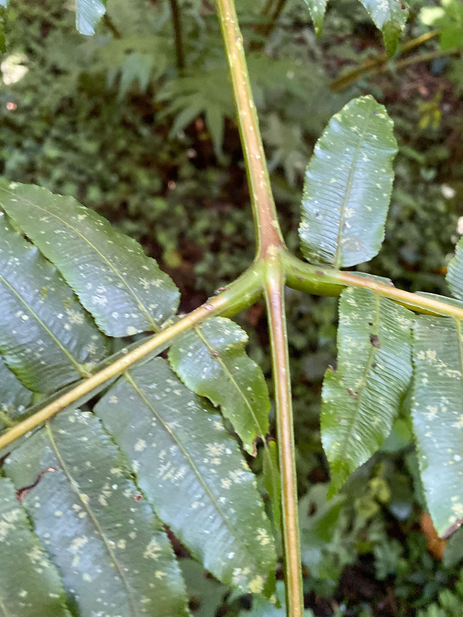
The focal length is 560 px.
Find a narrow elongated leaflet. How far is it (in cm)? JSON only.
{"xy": [191, 472], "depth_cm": 22.2}
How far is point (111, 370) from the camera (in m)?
0.24
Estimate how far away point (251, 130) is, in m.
0.29
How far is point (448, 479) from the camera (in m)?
0.22
